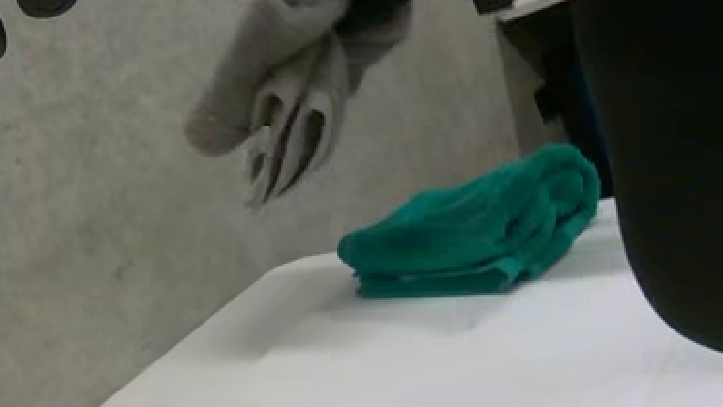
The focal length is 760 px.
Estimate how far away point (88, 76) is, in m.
0.85
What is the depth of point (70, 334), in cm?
78.2
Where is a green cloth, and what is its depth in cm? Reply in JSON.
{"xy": [473, 229], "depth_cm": 63.0}
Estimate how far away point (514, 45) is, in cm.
178.2
